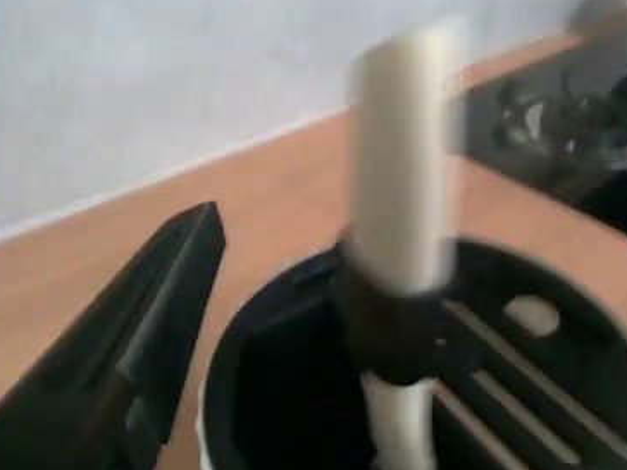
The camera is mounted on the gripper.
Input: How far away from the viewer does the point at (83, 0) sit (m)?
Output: Maybe 0.529 m.
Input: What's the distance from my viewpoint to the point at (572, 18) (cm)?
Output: Around 103.2 cm.
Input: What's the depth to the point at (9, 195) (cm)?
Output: About 57.4 cm.
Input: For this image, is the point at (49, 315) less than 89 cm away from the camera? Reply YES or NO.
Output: YES
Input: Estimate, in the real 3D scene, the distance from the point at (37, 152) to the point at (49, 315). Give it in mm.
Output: approx 181 mm
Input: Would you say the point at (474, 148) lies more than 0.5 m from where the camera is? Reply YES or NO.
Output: YES
